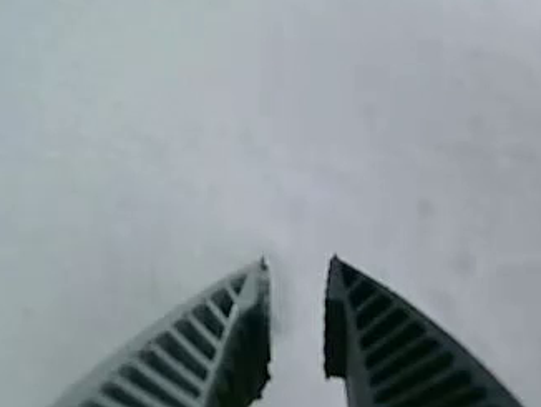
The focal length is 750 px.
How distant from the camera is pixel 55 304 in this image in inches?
9.04

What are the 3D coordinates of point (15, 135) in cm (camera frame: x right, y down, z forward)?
(-8.8, -2.4, 26.4)

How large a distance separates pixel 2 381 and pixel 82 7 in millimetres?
136

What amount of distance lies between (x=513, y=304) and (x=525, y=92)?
6.3 centimetres

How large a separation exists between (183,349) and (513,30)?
158mm

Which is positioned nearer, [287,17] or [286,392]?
[286,392]

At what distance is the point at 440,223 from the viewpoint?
0.673 ft

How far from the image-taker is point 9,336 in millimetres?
231

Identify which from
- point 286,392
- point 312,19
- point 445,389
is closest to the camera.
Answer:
point 445,389

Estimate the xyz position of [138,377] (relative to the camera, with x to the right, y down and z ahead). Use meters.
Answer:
(-0.018, 0.024, 0.109)

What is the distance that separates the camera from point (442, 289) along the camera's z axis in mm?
198

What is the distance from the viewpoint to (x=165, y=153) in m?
0.242

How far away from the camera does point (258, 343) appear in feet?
0.424

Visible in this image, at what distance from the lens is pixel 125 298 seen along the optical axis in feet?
0.732

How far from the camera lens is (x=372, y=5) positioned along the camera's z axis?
0.243 metres

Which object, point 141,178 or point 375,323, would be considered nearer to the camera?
point 375,323

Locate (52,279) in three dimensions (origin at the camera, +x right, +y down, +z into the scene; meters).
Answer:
(-0.066, 0.023, 0.234)

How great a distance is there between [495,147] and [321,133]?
5.1 cm

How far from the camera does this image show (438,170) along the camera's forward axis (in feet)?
0.696

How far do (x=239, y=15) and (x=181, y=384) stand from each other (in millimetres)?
174

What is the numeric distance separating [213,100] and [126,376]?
0.146m

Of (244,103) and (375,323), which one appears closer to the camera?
(375,323)

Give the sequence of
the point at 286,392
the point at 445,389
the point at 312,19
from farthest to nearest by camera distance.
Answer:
the point at 312,19, the point at 286,392, the point at 445,389
